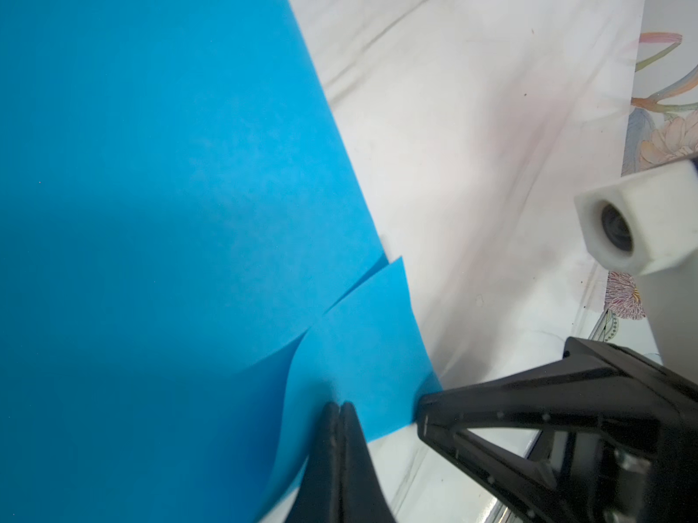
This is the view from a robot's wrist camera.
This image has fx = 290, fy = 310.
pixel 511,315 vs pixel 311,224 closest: pixel 311,224
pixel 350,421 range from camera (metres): 0.084
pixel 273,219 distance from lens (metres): 0.073
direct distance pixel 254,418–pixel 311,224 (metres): 0.052
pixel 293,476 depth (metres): 0.092
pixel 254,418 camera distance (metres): 0.079
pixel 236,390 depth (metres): 0.074
